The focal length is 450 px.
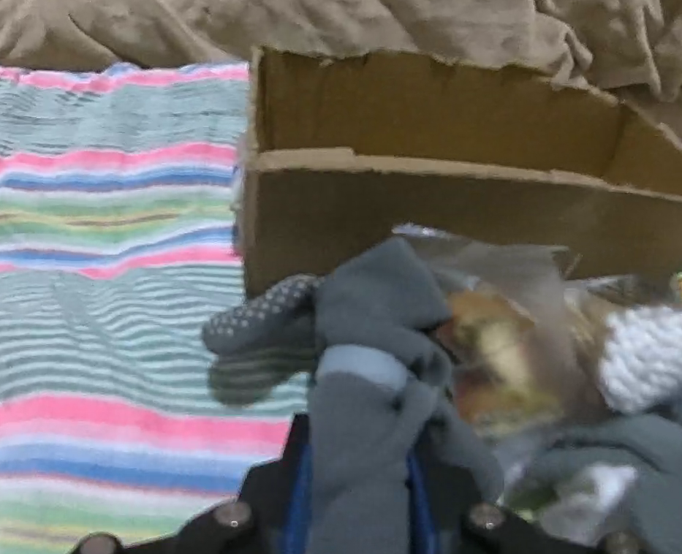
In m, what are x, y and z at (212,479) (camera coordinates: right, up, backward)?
(-0.039, -0.059, -0.120)

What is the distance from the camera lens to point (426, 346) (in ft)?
0.392

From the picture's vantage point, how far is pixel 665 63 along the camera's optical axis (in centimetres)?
36.0

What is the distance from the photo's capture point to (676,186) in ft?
0.729

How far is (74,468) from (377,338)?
0.333 ft

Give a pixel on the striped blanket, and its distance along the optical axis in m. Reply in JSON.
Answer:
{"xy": [16, 301], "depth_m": 0.156}

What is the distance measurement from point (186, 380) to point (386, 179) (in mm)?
95

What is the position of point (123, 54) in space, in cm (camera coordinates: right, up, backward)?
(-19.1, 20.0, -32.6)

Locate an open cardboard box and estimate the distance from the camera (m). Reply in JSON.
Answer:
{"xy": [475, 212], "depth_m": 0.152}

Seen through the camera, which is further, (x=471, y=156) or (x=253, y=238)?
(x=471, y=156)

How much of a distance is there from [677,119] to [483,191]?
0.504 metres

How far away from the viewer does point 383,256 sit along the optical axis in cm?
13.5

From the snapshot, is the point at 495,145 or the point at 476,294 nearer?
the point at 476,294

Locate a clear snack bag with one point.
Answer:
(505,351)

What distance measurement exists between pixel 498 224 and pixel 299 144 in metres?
0.136

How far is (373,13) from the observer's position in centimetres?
32.8

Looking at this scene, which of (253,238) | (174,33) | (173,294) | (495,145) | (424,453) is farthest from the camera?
(174,33)

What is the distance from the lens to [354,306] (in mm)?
130

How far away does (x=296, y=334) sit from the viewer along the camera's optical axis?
0.151 metres

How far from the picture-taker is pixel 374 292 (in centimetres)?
13.2
